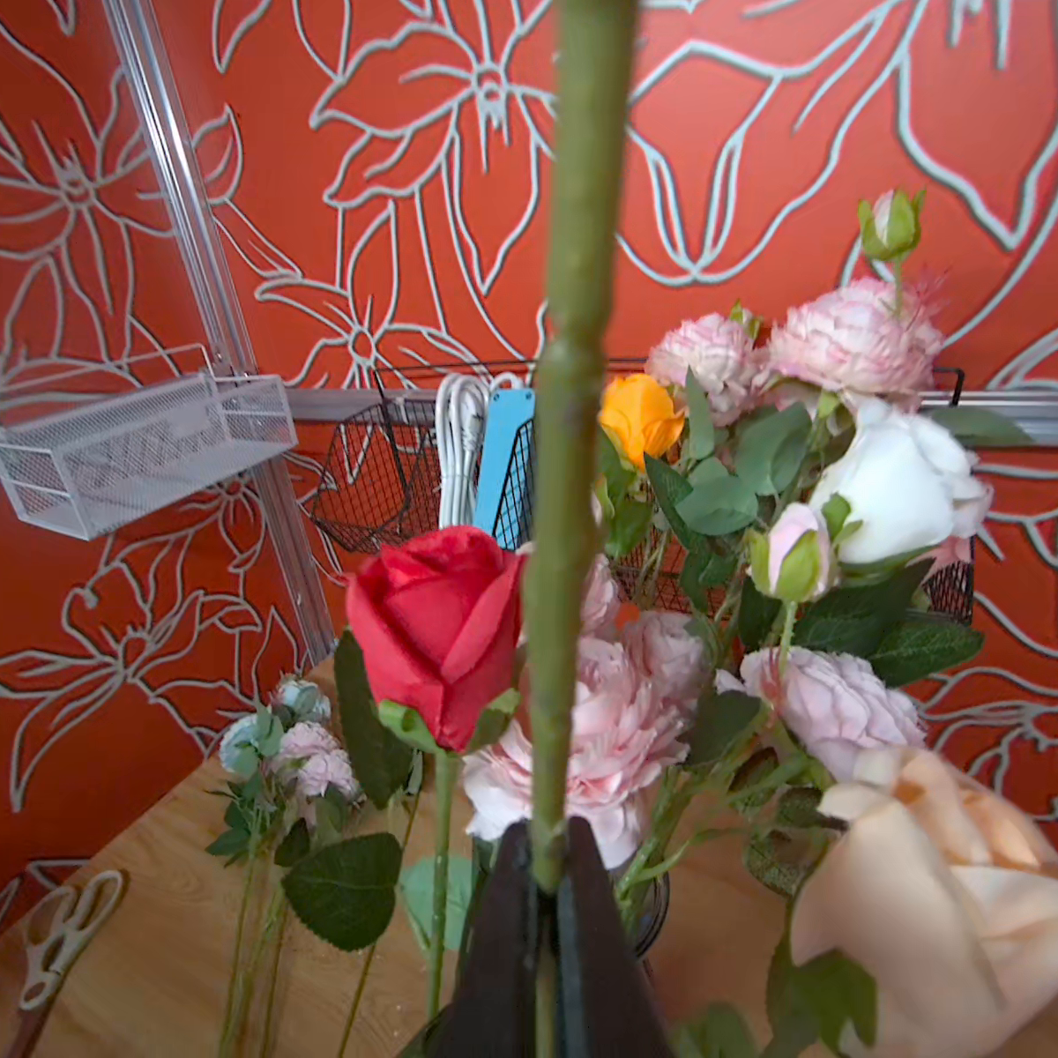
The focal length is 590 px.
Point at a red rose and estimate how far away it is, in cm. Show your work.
Position in the image: (435, 592)
Edge pixels: (363, 566), (512, 675)
Size in pixels = sqrt((512 - 363)^2 + (675 - 566)^2) = 185 px
Physical size ≈ 4.7 cm
Distance = focal length * physical size / size in pixels = 590 * 4.7 / 185 = 15.0 cm
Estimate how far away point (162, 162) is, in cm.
69.7
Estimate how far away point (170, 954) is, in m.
0.560
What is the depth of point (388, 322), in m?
0.664
